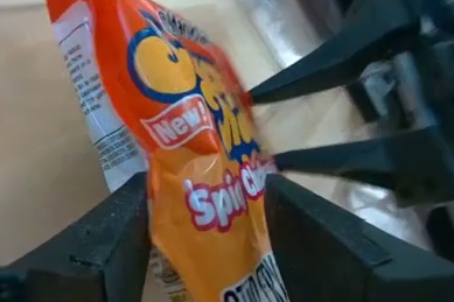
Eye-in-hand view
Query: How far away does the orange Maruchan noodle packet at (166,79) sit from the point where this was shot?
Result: Roughly 96 millimetres
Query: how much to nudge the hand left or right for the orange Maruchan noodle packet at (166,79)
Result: 13 millimetres to the left
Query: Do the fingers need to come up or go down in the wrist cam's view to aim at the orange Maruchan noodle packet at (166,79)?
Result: Up
